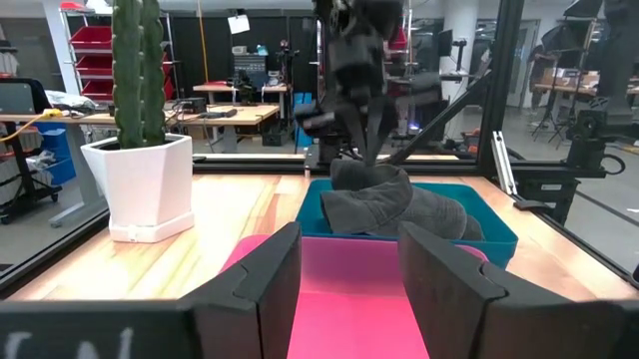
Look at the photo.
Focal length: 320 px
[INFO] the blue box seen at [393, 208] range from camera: 0.4 meters.
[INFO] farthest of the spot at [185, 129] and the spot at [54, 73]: The spot at [54, 73].
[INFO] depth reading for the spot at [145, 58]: 0.4 meters.
